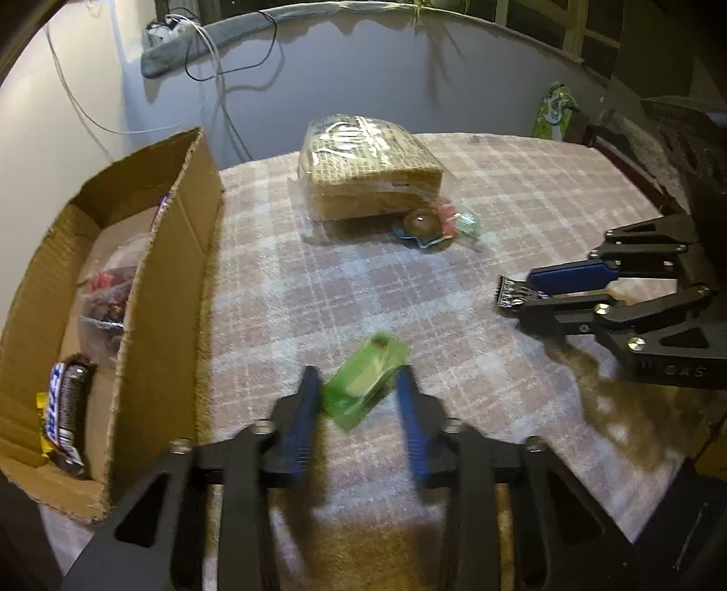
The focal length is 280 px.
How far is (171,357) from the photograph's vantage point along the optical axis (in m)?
0.101

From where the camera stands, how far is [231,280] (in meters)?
0.160

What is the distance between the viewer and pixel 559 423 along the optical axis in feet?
0.347

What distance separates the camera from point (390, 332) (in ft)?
0.461

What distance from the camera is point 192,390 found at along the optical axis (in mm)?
116

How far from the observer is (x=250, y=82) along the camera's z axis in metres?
0.430

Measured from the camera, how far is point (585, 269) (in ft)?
0.389

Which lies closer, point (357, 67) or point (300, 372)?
point (300, 372)

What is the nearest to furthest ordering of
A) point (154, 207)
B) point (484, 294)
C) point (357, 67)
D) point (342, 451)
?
point (342, 451) < point (484, 294) < point (154, 207) < point (357, 67)

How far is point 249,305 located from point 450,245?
0.427 feet

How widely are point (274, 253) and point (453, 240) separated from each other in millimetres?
117

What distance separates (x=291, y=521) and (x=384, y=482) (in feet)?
0.144

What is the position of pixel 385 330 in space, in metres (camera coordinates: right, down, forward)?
(0.014, 0.014, 0.141)

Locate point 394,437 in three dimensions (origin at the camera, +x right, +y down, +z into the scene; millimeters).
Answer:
(16, 58, 110)

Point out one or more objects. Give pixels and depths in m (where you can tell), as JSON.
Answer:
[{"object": "green bag", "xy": [554, 108], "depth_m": 0.557}, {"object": "small green candy packet", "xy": [363, 387], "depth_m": 0.119}, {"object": "checked cloth", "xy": [317, 282], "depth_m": 0.158}, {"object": "wrapped bread loaf", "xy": [368, 167], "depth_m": 0.145}, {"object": "chocolate bar", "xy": [68, 409]}, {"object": "open box", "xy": [181, 218], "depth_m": 0.125}]

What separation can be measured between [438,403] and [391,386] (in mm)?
33

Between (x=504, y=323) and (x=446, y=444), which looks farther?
(x=504, y=323)

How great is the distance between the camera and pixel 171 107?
396 mm
